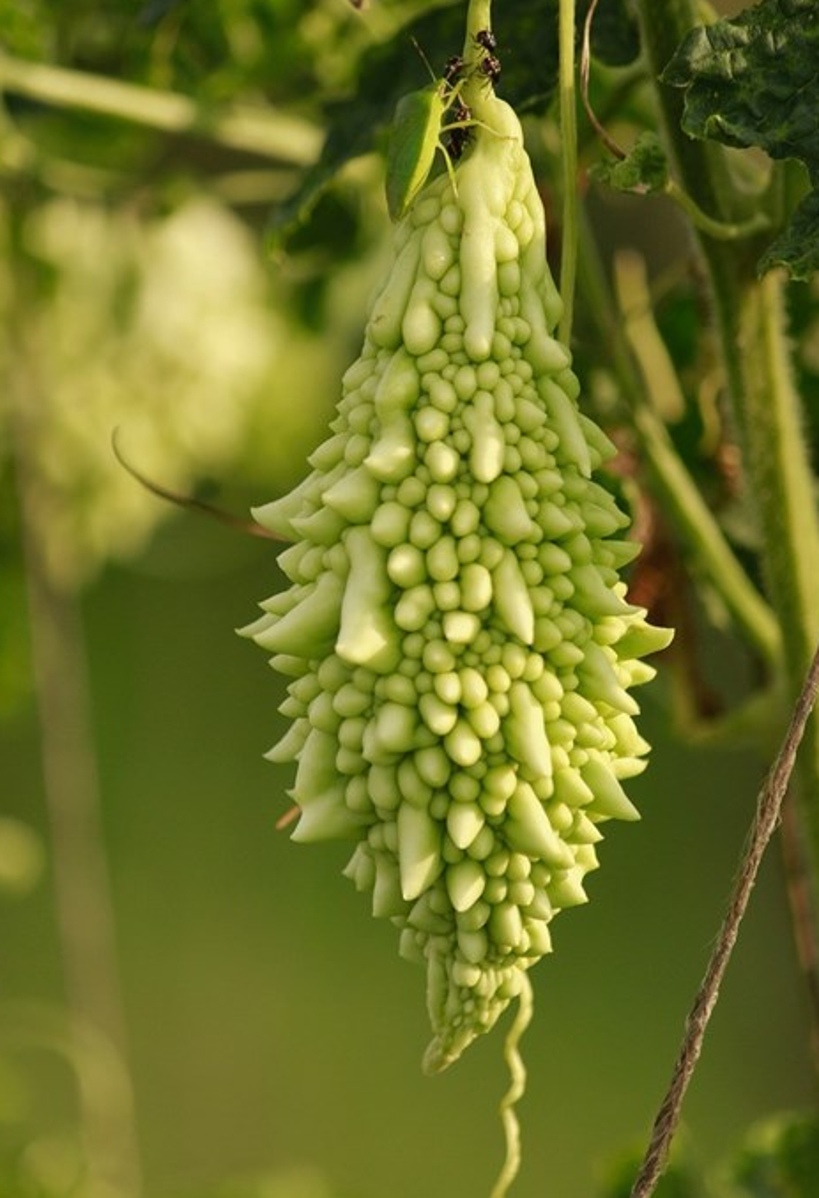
Q1. Depth reading at the green leaf at column 637, row 167?
A. 0.426 m B. 0.207 m C. 0.874 m
A1. A

Q2. Depth reading at the thin brown branch at column 190, row 499?
A. 0.909 m B. 0.475 m
A2. B

Q3. Depth reading at the green bitter gourd?
A. 0.245 m B. 0.391 m C. 0.622 m D. 0.154 m
A3. B

Q4. Depth reading at the point at column 706, row 213?
A. 1.046 m B. 0.294 m C. 0.686 m D. 0.449 m
A4. D

Q5. Depth reading at the point at column 566, row 581?
A. 0.584 m B. 0.266 m C. 0.394 m D. 0.180 m
A5. C

Q6. Depth reading at the point at column 489, row 956?
A. 1.679 m B. 0.816 m C. 0.397 m D. 0.193 m
A6. C

